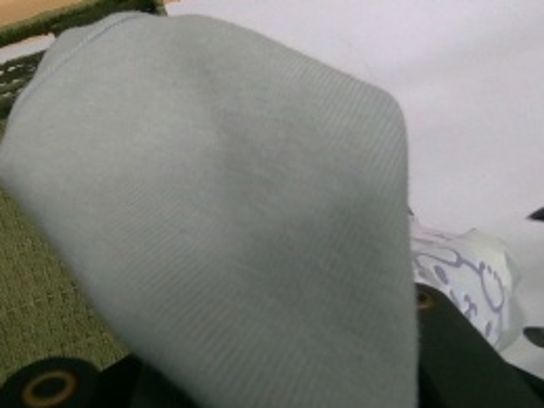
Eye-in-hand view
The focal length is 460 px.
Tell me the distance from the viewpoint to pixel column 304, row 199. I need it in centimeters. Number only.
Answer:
6.4
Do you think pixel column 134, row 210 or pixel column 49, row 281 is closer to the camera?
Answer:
pixel column 134, row 210
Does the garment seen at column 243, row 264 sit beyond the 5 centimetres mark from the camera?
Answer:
Yep
